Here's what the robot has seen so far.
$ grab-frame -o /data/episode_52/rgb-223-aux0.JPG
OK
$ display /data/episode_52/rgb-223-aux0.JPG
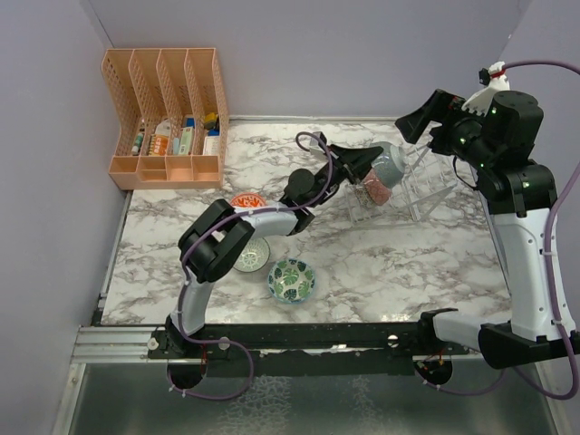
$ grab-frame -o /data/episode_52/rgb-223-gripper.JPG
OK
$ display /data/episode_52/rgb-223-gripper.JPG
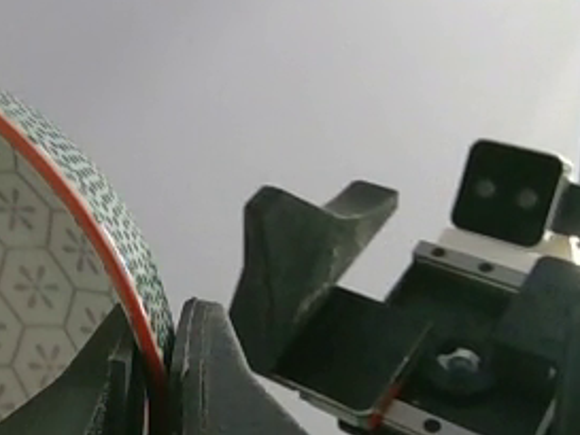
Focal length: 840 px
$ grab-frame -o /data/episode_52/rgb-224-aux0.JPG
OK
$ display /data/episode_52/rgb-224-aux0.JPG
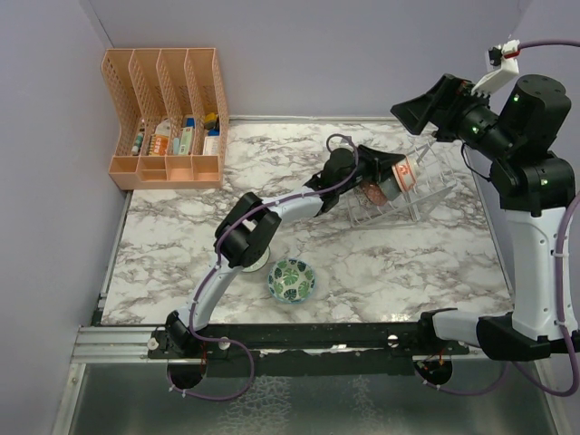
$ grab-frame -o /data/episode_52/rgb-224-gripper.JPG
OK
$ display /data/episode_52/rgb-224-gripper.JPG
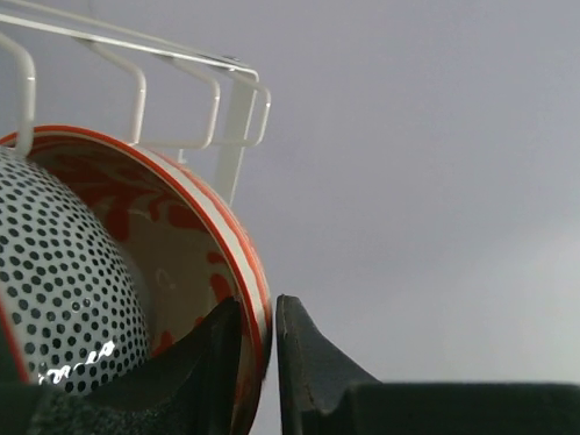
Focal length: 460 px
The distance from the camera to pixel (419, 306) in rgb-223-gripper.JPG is 347 mm.
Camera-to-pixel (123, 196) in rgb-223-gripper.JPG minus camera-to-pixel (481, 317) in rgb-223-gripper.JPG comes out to 260 mm.
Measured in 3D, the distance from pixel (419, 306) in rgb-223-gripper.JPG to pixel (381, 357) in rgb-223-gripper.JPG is 47 mm.
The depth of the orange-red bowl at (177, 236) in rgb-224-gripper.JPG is 164 mm.
